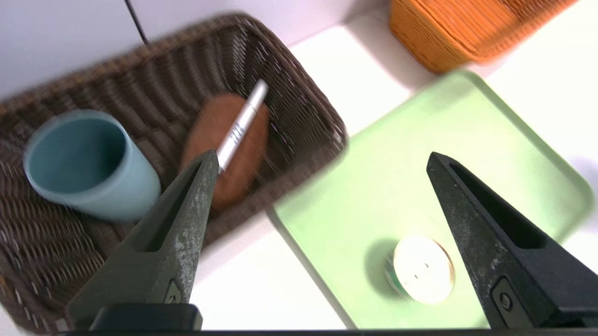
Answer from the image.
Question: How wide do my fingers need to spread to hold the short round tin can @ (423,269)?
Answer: around 7.1 centimeters

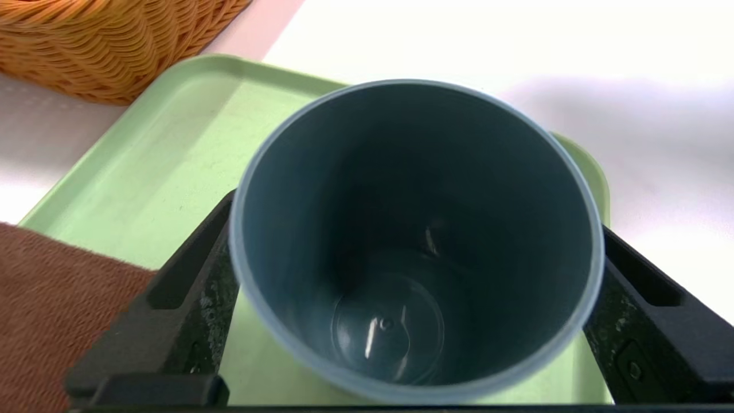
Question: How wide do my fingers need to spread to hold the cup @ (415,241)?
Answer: around 6.8 centimeters

